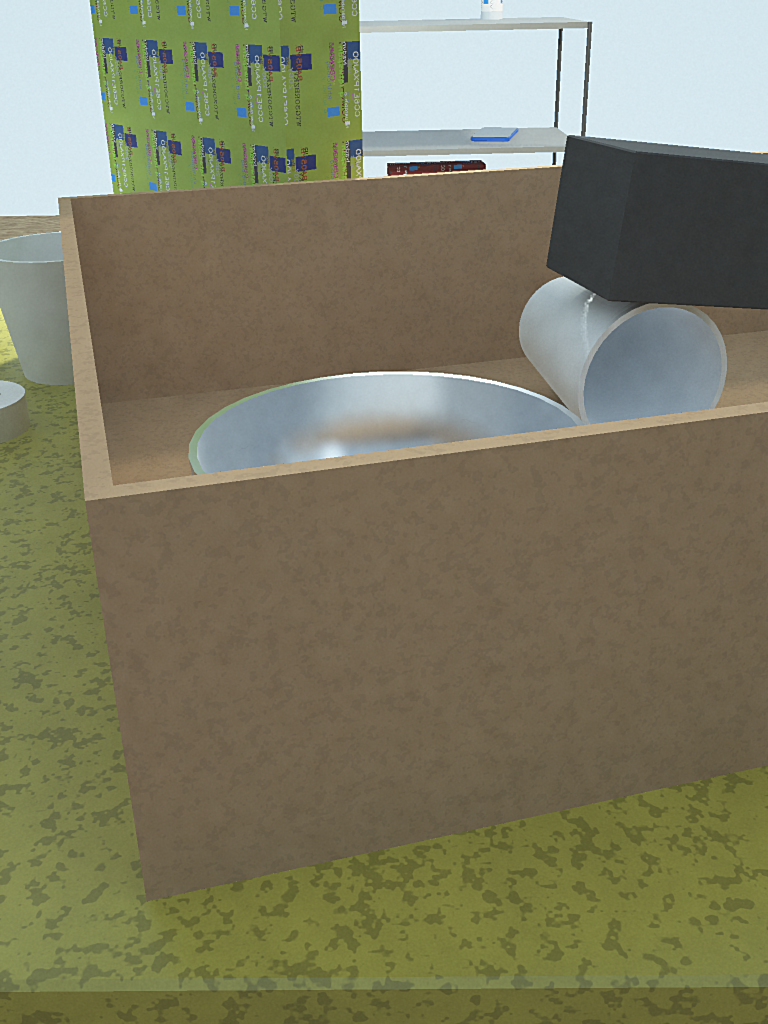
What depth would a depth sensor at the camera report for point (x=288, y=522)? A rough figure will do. Somewhere near 26 centimetres.
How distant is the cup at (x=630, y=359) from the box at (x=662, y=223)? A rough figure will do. roughly 12 centimetres
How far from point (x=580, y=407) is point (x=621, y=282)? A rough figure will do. ~6 centimetres
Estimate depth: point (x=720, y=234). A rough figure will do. Around 50 centimetres.
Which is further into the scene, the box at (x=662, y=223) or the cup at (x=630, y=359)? the cup
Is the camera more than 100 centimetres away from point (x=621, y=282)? No
